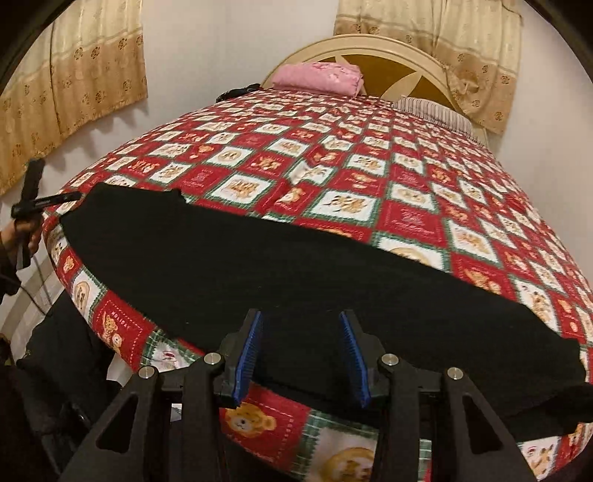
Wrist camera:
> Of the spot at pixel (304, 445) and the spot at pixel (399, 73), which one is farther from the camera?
The spot at pixel (399, 73).
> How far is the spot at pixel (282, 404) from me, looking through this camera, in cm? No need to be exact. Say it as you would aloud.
Thirteen centimetres.
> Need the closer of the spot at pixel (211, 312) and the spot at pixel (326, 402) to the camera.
The spot at pixel (326, 402).
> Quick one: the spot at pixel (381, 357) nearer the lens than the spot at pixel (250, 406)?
Yes.
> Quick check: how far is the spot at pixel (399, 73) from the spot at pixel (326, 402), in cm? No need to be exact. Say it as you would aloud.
One hundred ninety centimetres.
